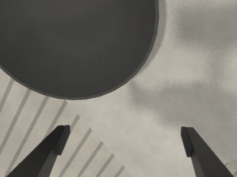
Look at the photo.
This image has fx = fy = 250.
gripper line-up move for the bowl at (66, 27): left by 6.7 centimetres, then up by 3.0 centimetres
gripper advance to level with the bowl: 14.1 centimetres
